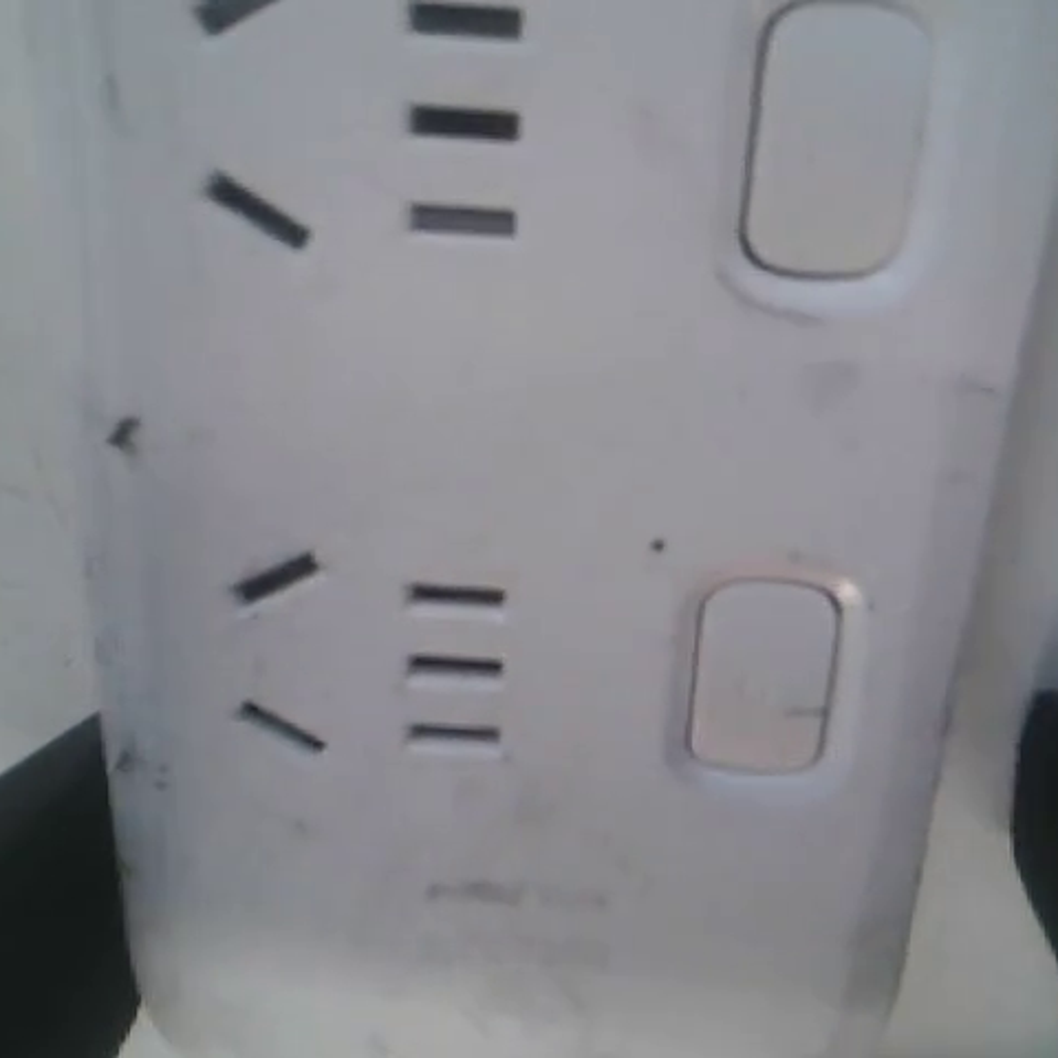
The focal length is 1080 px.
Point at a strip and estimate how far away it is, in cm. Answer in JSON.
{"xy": [534, 422], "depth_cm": 7.8}
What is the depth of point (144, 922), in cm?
9.6
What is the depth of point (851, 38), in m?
0.068
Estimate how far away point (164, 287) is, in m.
0.076
